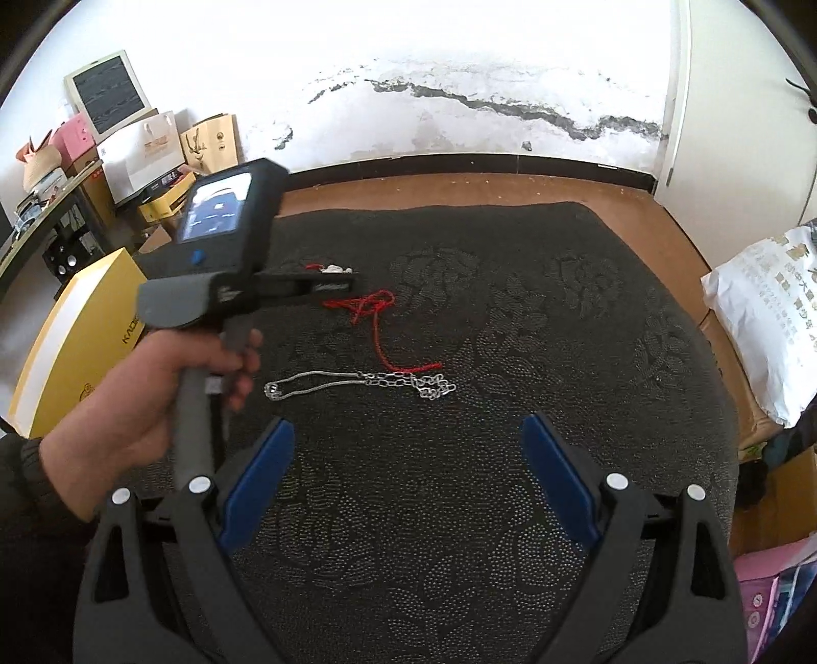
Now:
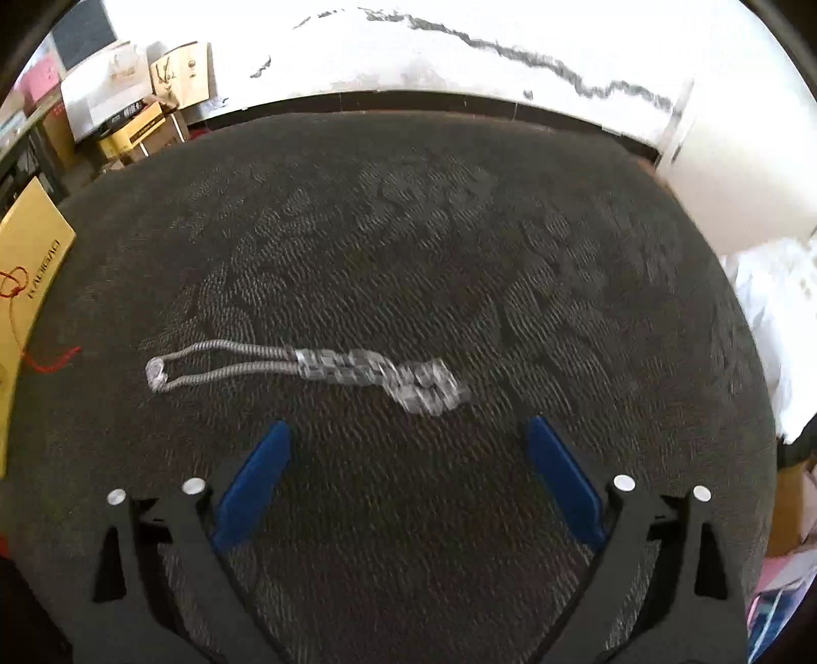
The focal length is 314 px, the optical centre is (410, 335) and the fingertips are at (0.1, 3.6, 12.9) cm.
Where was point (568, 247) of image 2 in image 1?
[520, 301]
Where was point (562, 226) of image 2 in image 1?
[518, 287]
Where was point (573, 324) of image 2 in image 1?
[518, 348]
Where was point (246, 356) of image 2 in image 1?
[334, 377]
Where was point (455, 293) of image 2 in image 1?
[449, 339]
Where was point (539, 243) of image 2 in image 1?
[500, 302]
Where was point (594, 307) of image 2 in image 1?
[534, 336]
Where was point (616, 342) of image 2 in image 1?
[549, 356]
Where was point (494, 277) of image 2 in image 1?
[471, 327]
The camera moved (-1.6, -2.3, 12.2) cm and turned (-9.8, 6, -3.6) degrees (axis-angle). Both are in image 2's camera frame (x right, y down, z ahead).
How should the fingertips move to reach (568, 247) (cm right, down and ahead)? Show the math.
Match in image 1: (520, 301)
Lens distortion: too large to triangulate
Depth: about 16.7 cm
Right of the camera: about 9.5 cm
Down from the camera: about -5.3 cm
From the fingertips = (right, down, depth) - fingertips = (9.5, -5.3, 16.7) - (0.1, 3.6, 12.9) = (9.4, -8.9, 3.8) cm
If I closed now, would that point be between the fingertips? no
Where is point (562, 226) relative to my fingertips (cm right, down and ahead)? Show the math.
Match in image 1: (518, 287)
Lens distortion: too large to triangulate
Depth: about 17.5 cm
Right of the camera: about 9.7 cm
Down from the camera: about -6.9 cm
From the fingertips = (right, down, depth) - fingertips = (9.7, -6.9, 17.5) - (0.1, 3.6, 12.9) = (9.6, -10.5, 4.6) cm
If I closed now, would that point be between the fingertips? no
